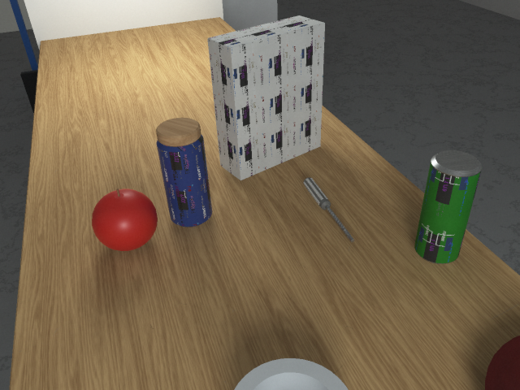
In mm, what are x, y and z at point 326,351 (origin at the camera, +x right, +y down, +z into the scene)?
(67, 159, 482)

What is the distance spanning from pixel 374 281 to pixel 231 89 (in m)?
0.33

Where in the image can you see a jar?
(184, 171)

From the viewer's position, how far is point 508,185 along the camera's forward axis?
194.0 centimetres

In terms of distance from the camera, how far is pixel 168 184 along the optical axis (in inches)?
24.32

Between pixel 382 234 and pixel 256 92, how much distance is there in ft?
0.88

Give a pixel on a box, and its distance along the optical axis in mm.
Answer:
(267, 93), 702 mm

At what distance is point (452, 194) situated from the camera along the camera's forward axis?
0.52 m

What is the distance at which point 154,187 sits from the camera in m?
0.74

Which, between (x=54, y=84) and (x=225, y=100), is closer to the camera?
(x=225, y=100)

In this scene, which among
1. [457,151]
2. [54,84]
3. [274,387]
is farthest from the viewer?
[54,84]

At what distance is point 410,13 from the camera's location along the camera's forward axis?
13.602 ft

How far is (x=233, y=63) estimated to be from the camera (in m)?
0.64

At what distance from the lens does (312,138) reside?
80.7 cm

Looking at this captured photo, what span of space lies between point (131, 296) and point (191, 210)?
139 millimetres

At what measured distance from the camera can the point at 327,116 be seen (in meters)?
0.93

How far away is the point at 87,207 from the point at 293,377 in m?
0.43

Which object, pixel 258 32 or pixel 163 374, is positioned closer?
pixel 163 374

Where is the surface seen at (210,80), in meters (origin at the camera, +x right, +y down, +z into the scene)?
(-0.117, -0.270, 1.111)
